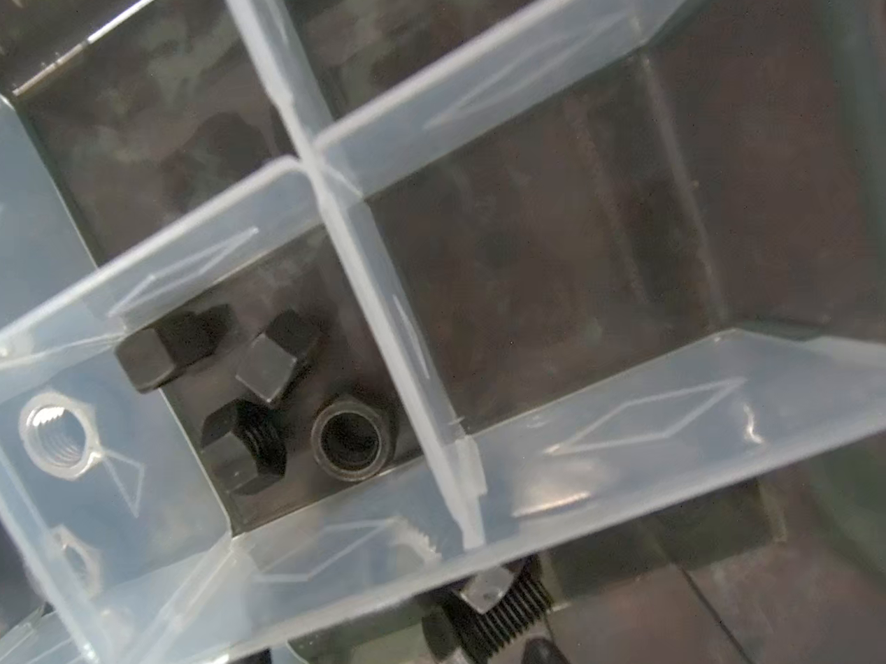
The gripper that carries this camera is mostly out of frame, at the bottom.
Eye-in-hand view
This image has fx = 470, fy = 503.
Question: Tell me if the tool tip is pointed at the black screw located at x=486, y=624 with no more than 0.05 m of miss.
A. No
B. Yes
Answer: B. Yes

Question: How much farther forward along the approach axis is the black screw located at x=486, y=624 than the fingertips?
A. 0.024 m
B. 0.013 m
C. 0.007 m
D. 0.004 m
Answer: A. 0.024 m

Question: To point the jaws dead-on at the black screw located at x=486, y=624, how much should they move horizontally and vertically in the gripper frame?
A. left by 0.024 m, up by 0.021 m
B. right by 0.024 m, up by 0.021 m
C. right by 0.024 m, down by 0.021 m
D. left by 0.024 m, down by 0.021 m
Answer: C. right by 0.024 m, down by 0.021 m

